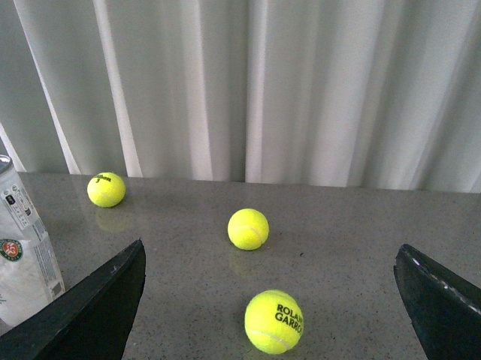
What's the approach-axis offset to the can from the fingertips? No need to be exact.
16 centimetres
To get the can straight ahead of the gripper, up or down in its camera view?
down
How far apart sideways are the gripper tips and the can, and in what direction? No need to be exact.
left by 24 centimetres
